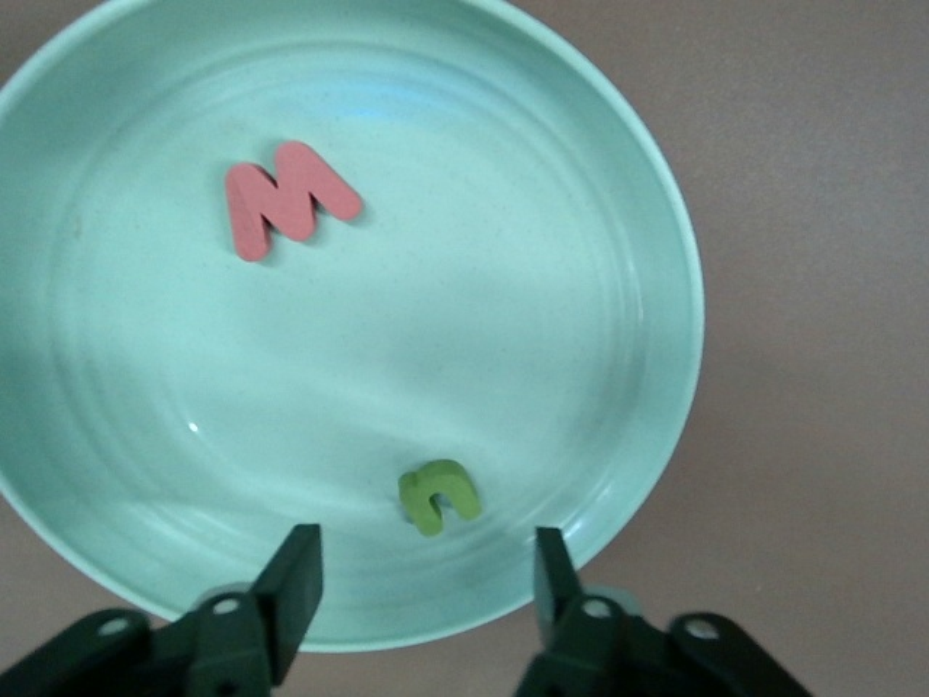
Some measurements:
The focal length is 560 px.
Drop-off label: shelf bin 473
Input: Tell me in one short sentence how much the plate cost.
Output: I can't tell the plate's price from a photo.
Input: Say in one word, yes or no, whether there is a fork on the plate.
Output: No
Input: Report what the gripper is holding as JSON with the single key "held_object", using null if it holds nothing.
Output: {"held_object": null}
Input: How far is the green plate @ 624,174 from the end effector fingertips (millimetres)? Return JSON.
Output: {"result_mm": 120}
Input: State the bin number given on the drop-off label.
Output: Bin 473
